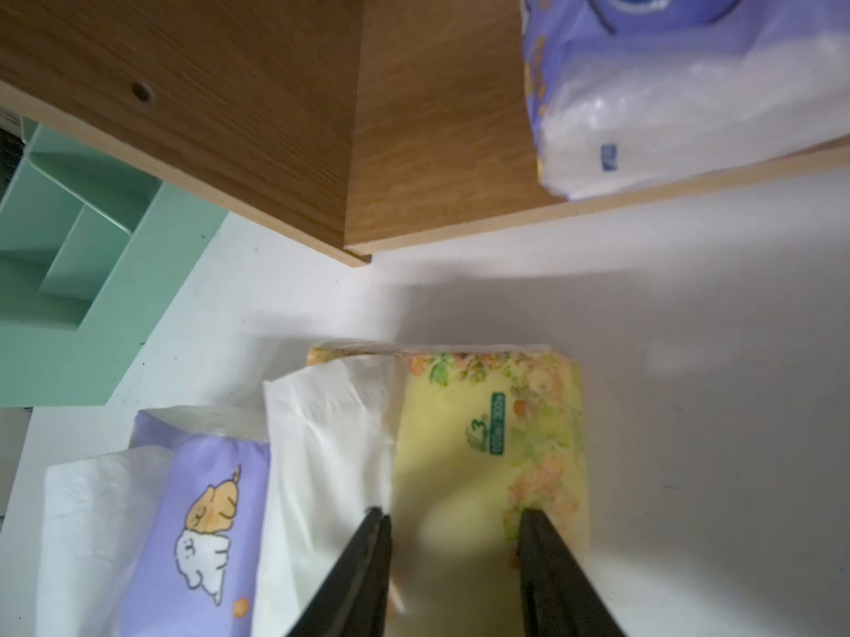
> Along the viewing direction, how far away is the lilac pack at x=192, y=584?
122 mm
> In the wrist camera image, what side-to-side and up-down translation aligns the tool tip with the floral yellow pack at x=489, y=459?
Right: 11 mm / up: 18 mm
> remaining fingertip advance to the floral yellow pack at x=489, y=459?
6 mm
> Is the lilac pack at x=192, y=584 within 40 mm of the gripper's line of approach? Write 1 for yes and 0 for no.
0
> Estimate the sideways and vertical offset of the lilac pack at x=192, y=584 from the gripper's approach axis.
Left: 85 mm / down: 39 mm
